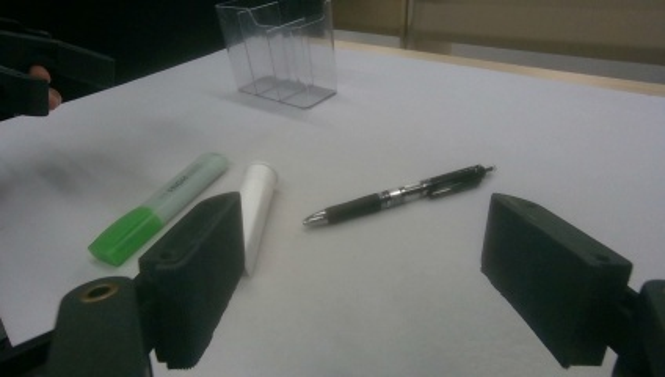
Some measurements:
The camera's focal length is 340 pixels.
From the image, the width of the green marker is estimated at 2.2 centimetres.
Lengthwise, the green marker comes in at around 11.6 centimetres.
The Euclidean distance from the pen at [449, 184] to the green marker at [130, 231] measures 22.0 centimetres.
